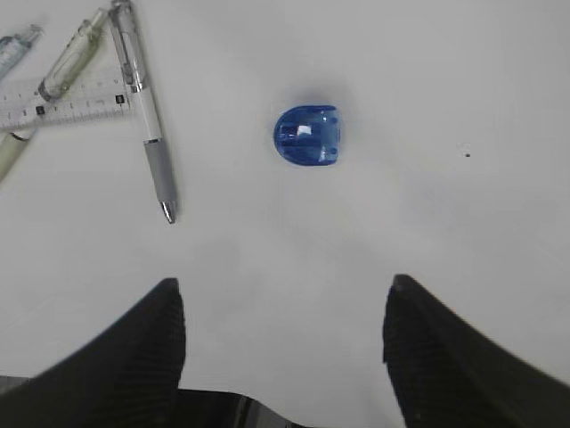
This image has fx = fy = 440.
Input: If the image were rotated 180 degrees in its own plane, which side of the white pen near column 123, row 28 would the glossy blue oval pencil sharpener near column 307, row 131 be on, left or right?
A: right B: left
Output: B
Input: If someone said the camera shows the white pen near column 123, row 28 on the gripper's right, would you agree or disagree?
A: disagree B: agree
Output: A
